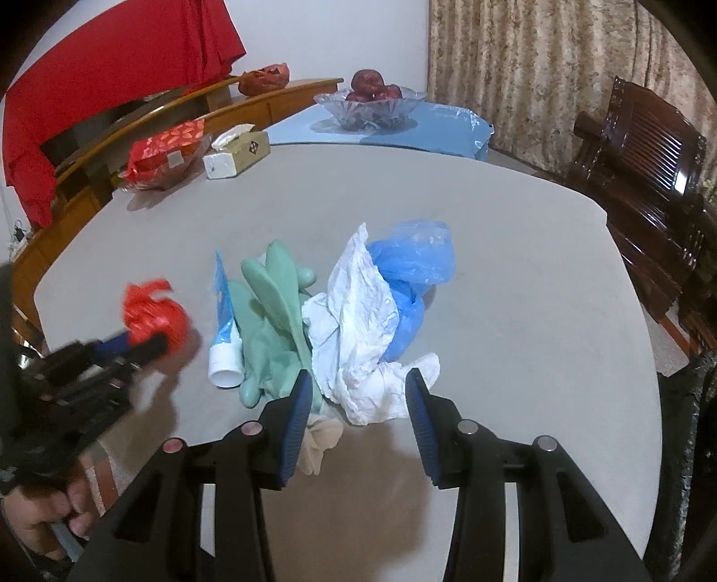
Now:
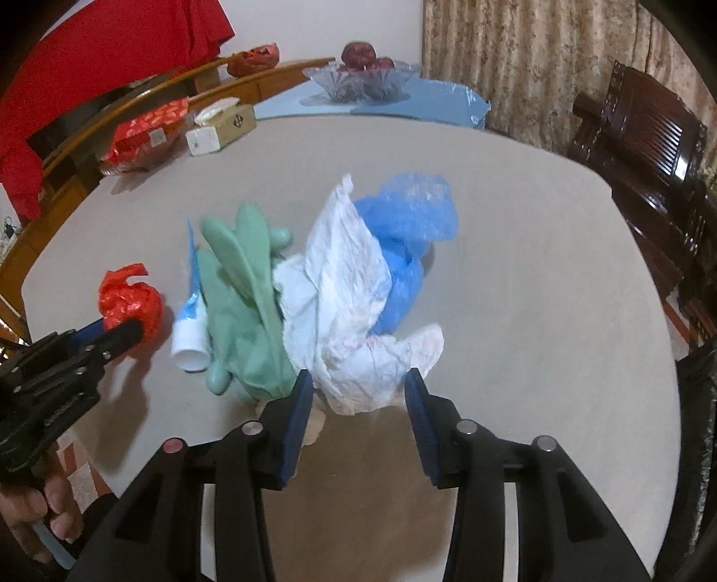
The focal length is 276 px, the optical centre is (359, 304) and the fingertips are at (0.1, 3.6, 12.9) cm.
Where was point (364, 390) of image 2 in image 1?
[375, 405]
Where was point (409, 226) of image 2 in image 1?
[414, 271]
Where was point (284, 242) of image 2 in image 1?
[309, 281]
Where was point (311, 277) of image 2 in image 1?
[333, 312]
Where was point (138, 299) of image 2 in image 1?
[164, 314]
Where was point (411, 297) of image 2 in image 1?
[414, 329]
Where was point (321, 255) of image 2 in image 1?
[341, 296]
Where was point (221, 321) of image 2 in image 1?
[256, 346]
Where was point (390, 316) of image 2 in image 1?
[397, 345]
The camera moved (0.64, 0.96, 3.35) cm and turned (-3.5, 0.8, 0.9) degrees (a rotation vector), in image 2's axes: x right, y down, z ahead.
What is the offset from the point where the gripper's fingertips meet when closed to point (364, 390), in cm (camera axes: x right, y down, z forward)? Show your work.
Match in image 1: (375, 405)
Lens distortion: small
Corrected for the turn = (375, 405) rotated by (3.5, -0.8, -0.9) degrees = (372, 386)
Disparity in x = 372 - 364 = 8 px, too small to triangulate
Estimated depth ≈ 12.3 cm
Right of the camera ≈ 0.2 cm
Down from the camera ≈ 4.0 cm
From the fingertips = (right, down, depth) - fingertips = (0.2, 4.0, 12.3) - (0.1, 3.6, 12.9) = (0.1, 0.4, -0.6) cm
If I closed now, would that point be between the fingertips? yes
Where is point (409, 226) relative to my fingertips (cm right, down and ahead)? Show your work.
Match in image 1: (414, 271)
Lens distortion: too large to triangulate
Estimated depth ≈ 15.7 cm
Right of the camera ≈ 3.0 cm
Down from the camera ≈ -4.7 cm
From the fingertips = (right, down, depth) - fingertips = (3.0, -4.7, 15.7) - (0.1, 3.6, 12.9) = (2.9, -8.3, 2.8) cm
If I closed now, would that point be between the fingertips? no
